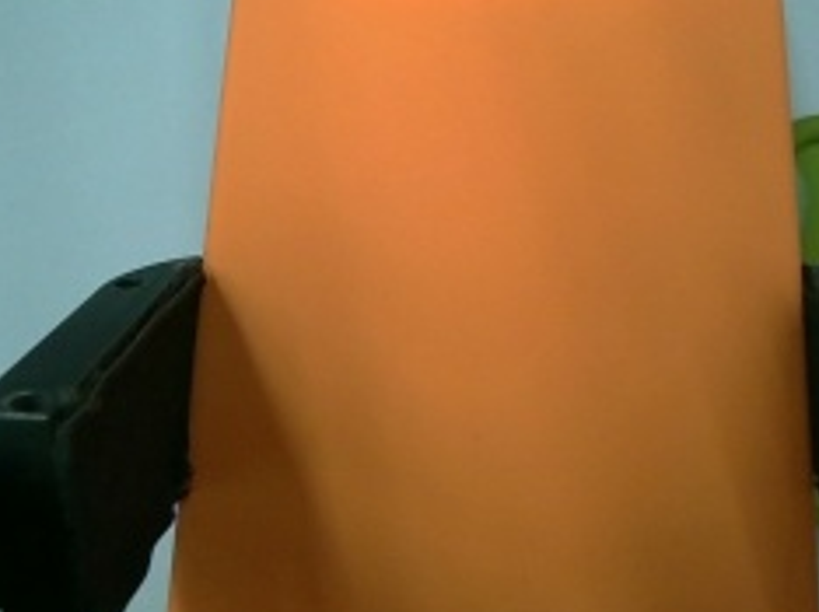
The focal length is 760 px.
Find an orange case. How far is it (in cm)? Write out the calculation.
Location: (505, 463)
Edges: (208, 244), (796, 244)
Span in the image = 796 - 208 = 588 px
Physical span ≈ 6.5 cm
Depth = focal length * physical span / span in the image = 760 * 6.5 / 588 = 8.4 cm
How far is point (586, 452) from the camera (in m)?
0.080
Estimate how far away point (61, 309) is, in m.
0.164
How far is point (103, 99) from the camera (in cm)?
17.5
